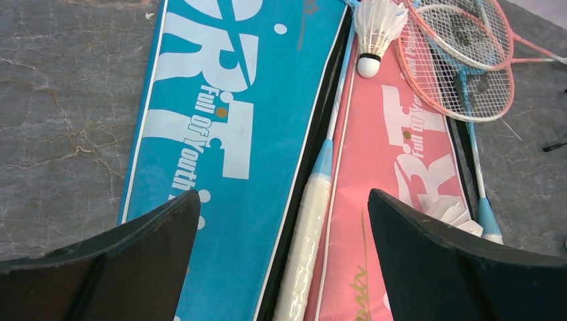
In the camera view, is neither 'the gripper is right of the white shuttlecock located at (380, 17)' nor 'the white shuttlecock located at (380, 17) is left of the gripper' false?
no
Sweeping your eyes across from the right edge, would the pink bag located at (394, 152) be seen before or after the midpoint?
before
